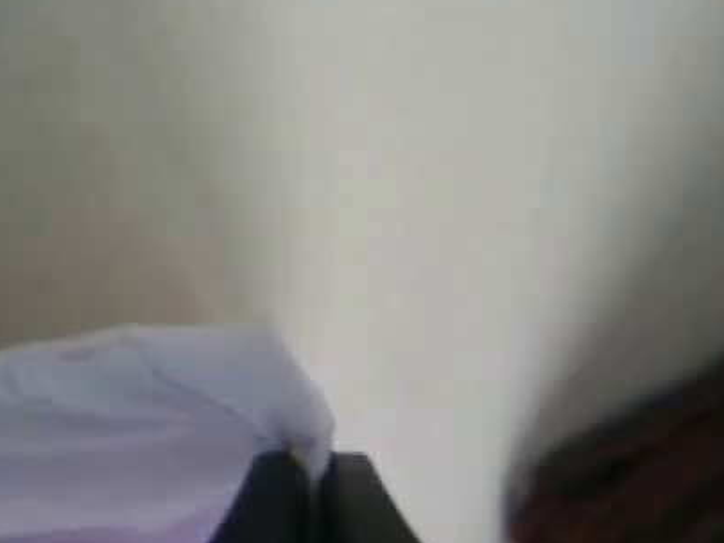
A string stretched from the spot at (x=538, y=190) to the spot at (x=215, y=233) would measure 10.0 centimeters.
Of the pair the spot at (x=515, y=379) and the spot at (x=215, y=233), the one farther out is the spot at (x=515, y=379).
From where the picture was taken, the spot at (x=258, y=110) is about 18.9 centimeters away.
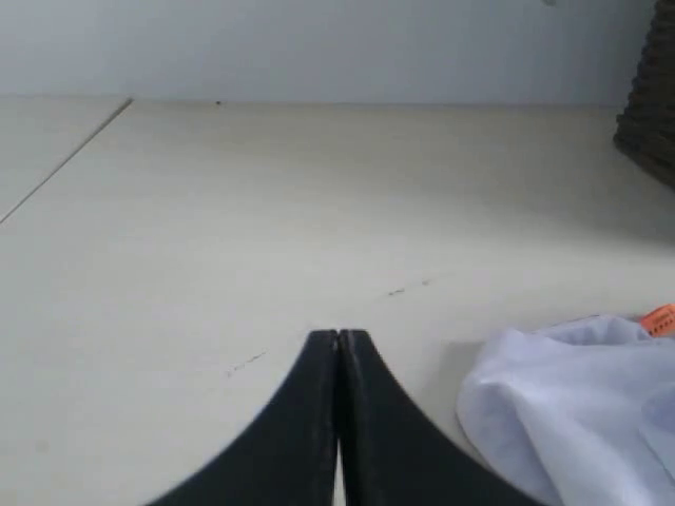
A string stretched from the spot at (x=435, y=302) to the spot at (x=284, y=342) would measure 10.9 centimeters.
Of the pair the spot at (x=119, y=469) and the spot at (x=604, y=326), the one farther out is the spot at (x=604, y=326).
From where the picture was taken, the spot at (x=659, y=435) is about 27.9 centimeters away.
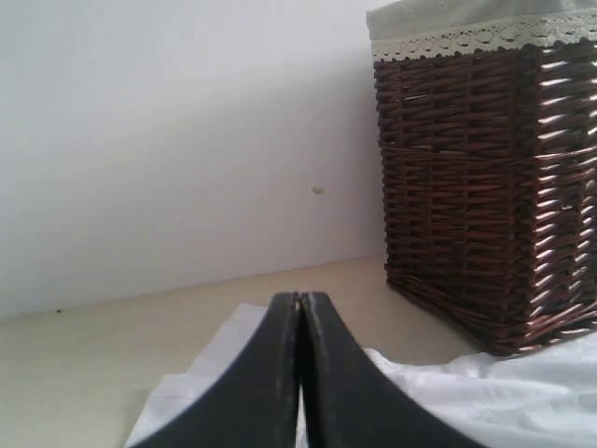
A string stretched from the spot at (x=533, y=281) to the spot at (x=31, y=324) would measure 61.1 centimeters.
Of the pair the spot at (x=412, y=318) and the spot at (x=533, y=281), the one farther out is the spot at (x=412, y=318).
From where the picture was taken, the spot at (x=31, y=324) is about 62.1 centimeters away.
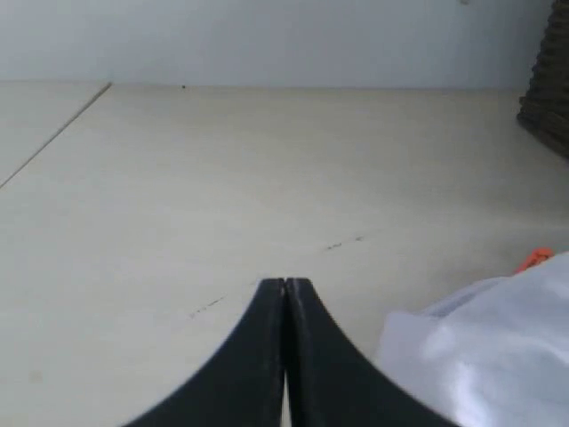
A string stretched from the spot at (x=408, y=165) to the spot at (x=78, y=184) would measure 35.0 centimeters.
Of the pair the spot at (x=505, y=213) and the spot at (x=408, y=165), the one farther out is the spot at (x=408, y=165).
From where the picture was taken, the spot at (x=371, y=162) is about 48.4 centimeters away.
